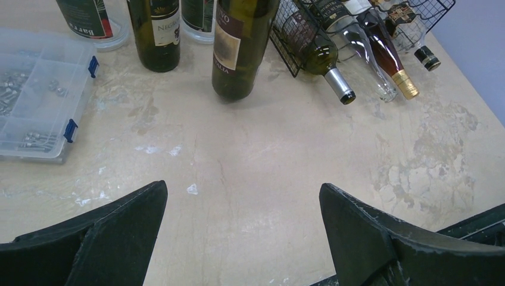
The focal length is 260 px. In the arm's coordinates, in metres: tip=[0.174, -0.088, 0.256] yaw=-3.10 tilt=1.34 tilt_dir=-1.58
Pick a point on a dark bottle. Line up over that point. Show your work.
Dark bottle: pixel (312, 47)
Spot straight below the gripper: (212, 243)
Offset right in the image ≈ 0.160 m
Offset up in the image ≈ 0.350 m
Image right, in the arm's axes = (cos(yaw), sin(yaw)) = (cos(-3.10), sin(-3.10)) = (-0.999, -0.042)
Image up, in the arm's axes = (-sin(yaw), cos(yaw)) = (0.042, -0.999)
Move = offset right * image right + offset up * image up = 0.160 * (-0.999, -0.042) + 0.350 * (0.042, -0.999) = (-0.145, -0.356) m
Goal = tip + move = (0.174, -0.088) + (-0.145, -0.356) = (0.029, -0.444) m
Distance to move = sqrt((-0.145)^2 + (-0.356)^2) = 0.384 m
Lined up to begin with (within 0.02 m)? 0.384 >= 0.02, so no
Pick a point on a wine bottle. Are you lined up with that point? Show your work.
Wine bottle: pixel (153, 13)
Spot straight below the gripper: (212, 243)
Offset right in the image ≈ -0.115 m
Offset up in the image ≈ 0.285 m
Image right, in the arm's axes = (cos(yaw), sin(yaw)) = (cos(-3.10), sin(-3.10)) = (-0.999, -0.042)
Image up, in the arm's axes = (-sin(yaw), cos(yaw)) = (0.042, -0.999)
Move = offset right * image right + offset up * image up = -0.115 * (-0.999, -0.042) + 0.285 * (0.042, -0.999) = (0.127, -0.280) m
Goal = tip + move = (0.174, -0.088) + (0.127, -0.280) = (0.301, -0.368) m
Distance to move = sqrt(0.127^2 + (-0.280)^2) = 0.307 m
Lined up (within 0.02 m)? 0.307 >= 0.02, so no
